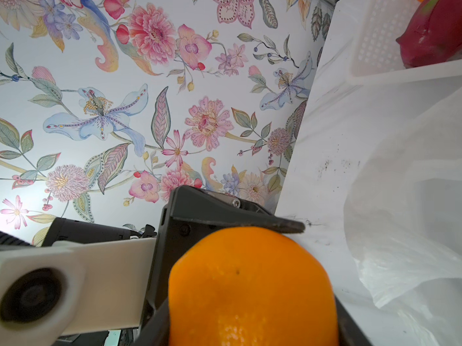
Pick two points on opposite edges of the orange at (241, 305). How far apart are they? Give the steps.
True span ≈ 5.7 cm
Endpoints: (169, 305), (335, 305)
Apparent span = 335 − 169 = 166 px
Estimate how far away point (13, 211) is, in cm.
57.2
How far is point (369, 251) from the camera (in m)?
0.190
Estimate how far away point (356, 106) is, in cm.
51.6
